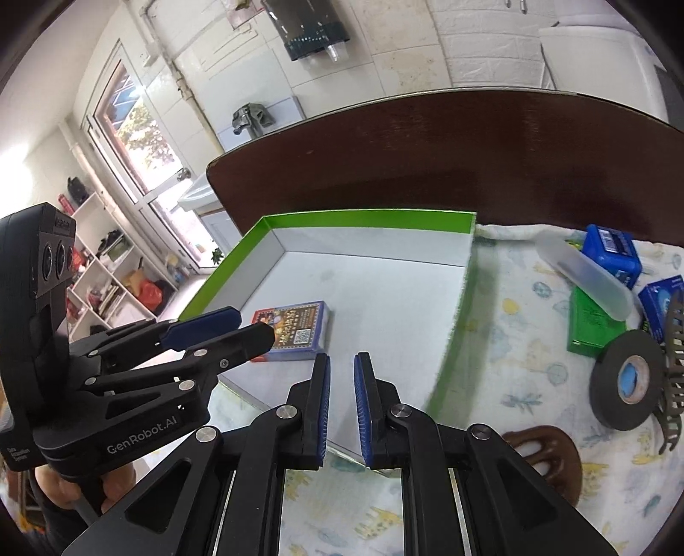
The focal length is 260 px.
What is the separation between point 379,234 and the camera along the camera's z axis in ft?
0.885

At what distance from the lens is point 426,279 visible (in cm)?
25.6

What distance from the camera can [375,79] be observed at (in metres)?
0.548

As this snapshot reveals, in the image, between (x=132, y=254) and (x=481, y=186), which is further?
(x=132, y=254)

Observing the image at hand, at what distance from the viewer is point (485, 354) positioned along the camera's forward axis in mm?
184

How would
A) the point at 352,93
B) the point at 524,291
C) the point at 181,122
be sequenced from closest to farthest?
the point at 524,291, the point at 352,93, the point at 181,122

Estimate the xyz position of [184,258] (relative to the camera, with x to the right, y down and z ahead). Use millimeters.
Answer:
(-1316, -286, 1928)

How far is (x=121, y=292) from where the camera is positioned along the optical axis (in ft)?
4.967

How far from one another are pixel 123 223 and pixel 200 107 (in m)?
1.373

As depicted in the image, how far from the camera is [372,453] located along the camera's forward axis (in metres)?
0.064

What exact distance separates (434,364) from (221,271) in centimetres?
26.0

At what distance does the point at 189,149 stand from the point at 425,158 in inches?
45.24

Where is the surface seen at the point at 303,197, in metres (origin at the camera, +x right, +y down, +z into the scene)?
(-0.048, -0.123, 0.326)

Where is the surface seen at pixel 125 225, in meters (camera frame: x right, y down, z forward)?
(-1.684, -0.520, 1.501)

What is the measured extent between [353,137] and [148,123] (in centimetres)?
180.3

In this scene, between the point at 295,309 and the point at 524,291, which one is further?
the point at 295,309

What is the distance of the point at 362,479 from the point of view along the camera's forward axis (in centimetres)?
15.5

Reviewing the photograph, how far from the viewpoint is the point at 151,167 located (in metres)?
1.332

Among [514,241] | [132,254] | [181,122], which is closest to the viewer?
[514,241]

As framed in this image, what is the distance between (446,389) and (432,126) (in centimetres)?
22.6

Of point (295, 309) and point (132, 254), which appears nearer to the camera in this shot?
point (295, 309)

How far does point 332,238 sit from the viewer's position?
312 mm

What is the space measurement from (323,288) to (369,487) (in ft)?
0.702
